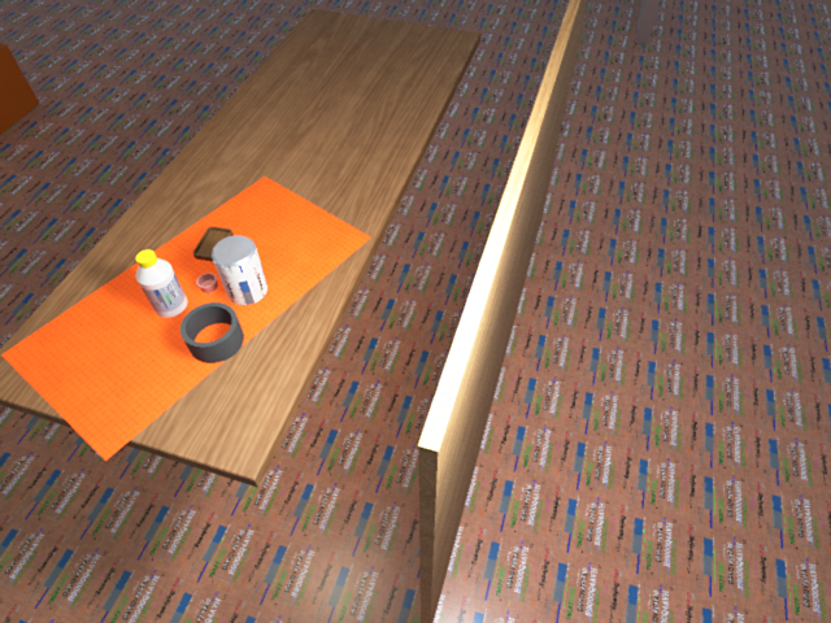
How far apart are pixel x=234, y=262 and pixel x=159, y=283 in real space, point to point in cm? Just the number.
13.2

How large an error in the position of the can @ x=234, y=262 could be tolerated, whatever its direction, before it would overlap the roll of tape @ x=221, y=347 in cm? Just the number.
3.4

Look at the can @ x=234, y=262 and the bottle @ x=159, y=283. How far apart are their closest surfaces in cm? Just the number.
7.2

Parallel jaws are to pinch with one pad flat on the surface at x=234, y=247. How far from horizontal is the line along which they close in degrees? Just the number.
90

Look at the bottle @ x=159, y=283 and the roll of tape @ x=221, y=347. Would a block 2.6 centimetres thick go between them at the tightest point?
Yes

